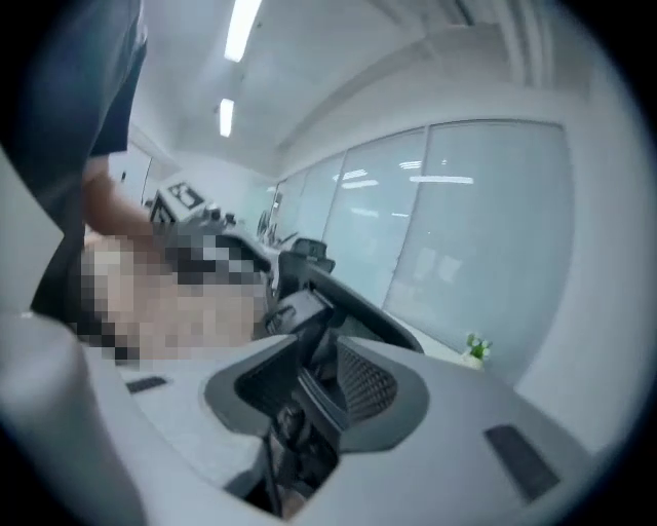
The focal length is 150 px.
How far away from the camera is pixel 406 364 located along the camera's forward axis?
61 mm

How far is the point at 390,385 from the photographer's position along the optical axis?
2.22 inches

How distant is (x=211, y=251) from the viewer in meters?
0.173

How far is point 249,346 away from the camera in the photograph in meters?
0.072

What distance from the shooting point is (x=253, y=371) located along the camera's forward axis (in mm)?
57

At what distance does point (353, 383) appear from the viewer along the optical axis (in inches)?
3.22

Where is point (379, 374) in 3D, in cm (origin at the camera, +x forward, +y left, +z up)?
(6.5, -2.5, -5.6)

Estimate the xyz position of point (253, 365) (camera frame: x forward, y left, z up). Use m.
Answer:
(0.059, 0.034, -0.047)

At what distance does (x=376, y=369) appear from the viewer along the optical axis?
67 millimetres

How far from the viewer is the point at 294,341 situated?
0.090 metres

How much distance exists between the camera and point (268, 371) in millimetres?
65
